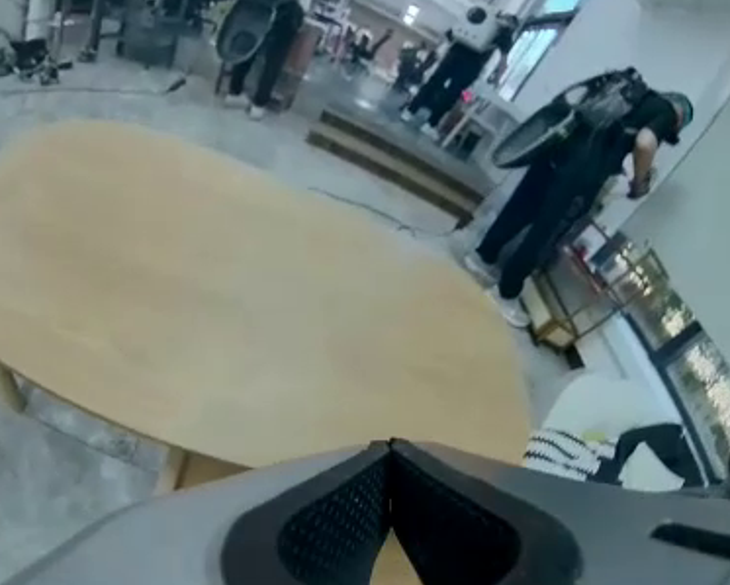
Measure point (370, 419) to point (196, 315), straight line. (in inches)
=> 8 inches
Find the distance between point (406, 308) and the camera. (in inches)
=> 18 inches
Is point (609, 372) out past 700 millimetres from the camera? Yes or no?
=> yes
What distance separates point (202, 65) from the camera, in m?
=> 2.11 metres
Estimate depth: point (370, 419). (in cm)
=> 30 centimetres
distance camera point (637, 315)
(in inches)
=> 59 inches
